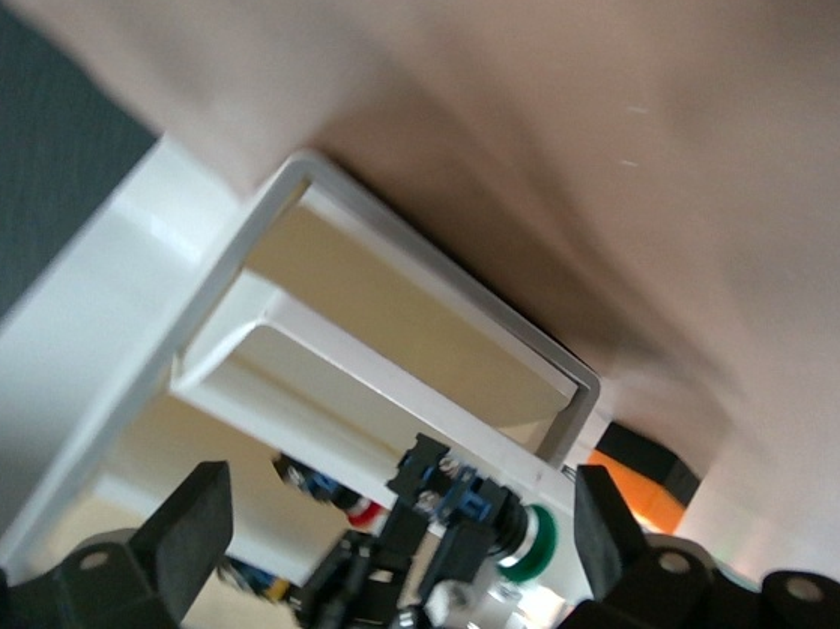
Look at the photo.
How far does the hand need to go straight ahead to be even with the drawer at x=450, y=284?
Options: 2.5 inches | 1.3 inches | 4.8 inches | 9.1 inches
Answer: 9.1 inches
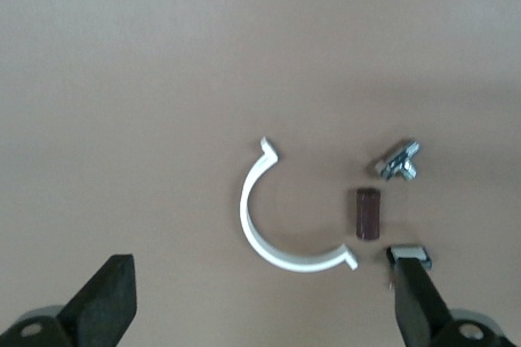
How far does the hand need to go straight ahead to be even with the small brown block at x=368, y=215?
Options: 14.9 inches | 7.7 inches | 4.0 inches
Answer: 14.9 inches
